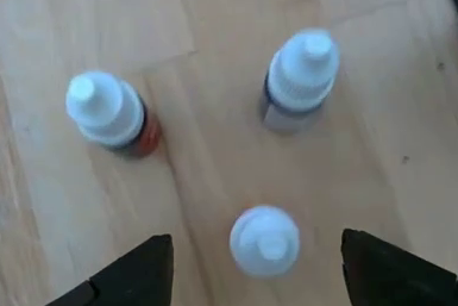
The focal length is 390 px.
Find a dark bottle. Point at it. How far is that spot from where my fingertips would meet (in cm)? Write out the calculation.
Where the fingertips would meet: at (255, 241), depth ≈ 11.0 cm
Dark bottle: at (300, 80), depth ≈ 9.2 cm
Ahead = object depth - fingertip depth = 9.2 - 11.0 = -1.8 cm
Right of the fingertips ≈ 0.9 cm
Down from the fingertips ≈ -4.1 cm
Distance = √(ahead² + right² + down²) = √((-1.8)² + 0.9² + (-4.1)²) = 4.6 cm
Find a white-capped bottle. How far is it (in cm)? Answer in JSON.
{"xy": [264, 242], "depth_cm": 8.4}
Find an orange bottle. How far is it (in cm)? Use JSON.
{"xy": [110, 113], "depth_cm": 9.3}
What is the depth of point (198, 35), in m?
0.135
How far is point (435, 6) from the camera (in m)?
0.134
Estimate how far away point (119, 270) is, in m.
0.079
